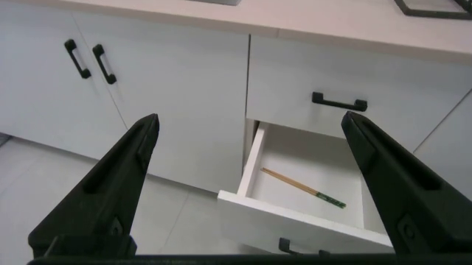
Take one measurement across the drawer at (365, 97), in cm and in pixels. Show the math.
Real size ≈ 37.4 cm
Edges: (248, 80), (450, 110)
Size in the image = sqrt((450 - 248)^2 + (110 - 80)^2) = 204 px
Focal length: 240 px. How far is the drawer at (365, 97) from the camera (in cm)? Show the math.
Depth = focal length * real size / size in the image = 240 * 37.4 / 204 = 44.0 cm
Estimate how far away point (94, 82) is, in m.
0.659
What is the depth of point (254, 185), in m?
0.643
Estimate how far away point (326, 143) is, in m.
0.750
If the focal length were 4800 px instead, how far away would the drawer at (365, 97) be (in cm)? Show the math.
Depth = focal length * real size / size in the image = 4800 * 37.4 / 204 = 880.0 cm
